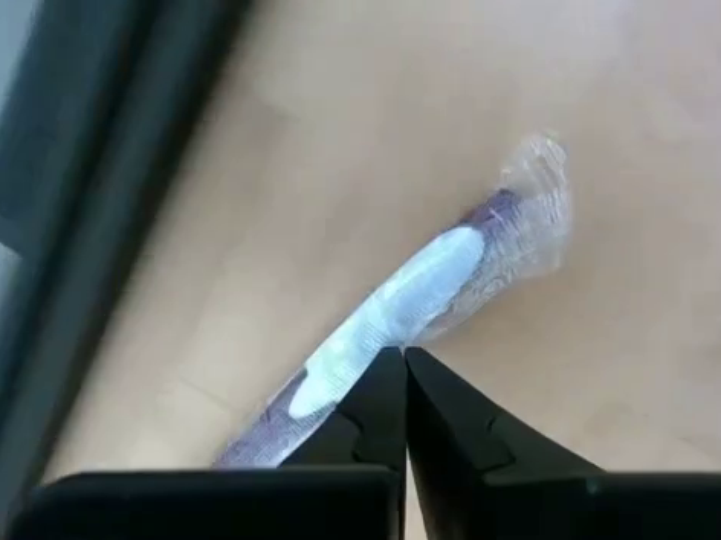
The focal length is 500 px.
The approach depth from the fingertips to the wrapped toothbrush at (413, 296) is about 8 mm.
